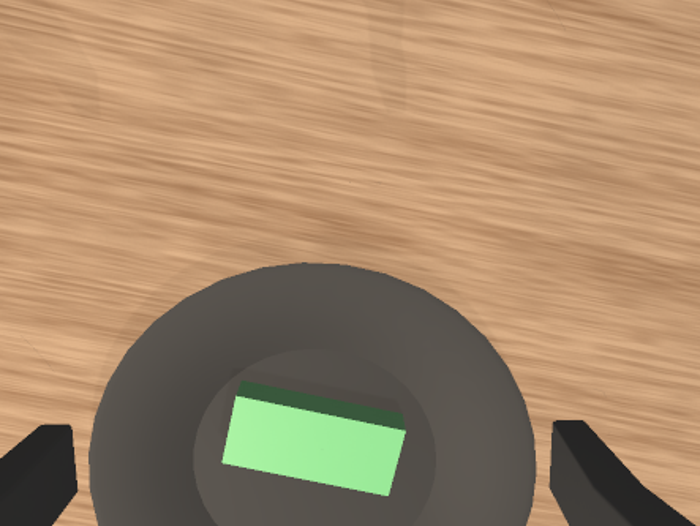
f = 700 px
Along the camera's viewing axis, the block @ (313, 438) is 28.2 cm out.
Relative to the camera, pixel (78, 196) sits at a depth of 27.8 cm.
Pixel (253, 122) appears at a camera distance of 27.2 cm.
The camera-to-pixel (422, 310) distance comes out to 27.4 cm.
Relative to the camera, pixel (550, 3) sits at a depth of 26.3 cm.
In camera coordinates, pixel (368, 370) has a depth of 29.2 cm.
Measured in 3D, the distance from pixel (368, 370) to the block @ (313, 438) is 3.6 cm.
